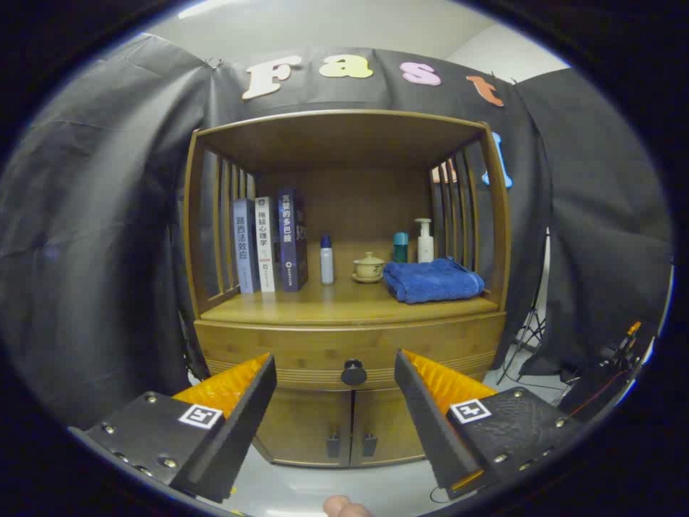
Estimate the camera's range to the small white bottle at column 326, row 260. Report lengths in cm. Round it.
60 centimetres
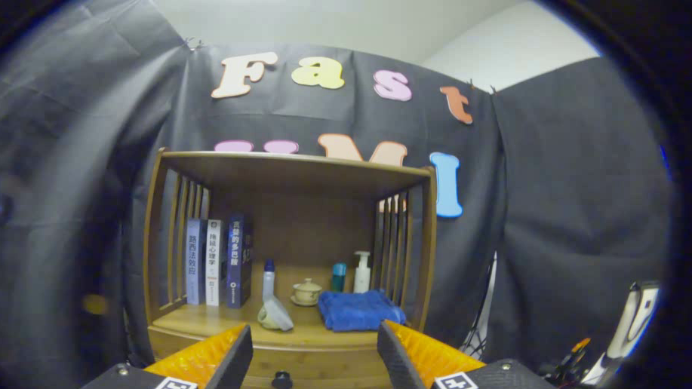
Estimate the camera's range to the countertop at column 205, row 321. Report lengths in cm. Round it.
39 centimetres
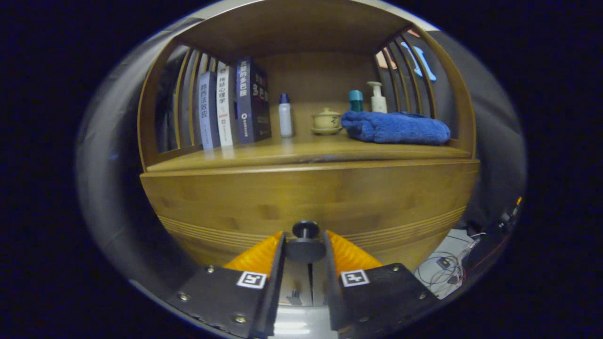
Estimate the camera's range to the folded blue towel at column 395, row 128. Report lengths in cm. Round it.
19 centimetres
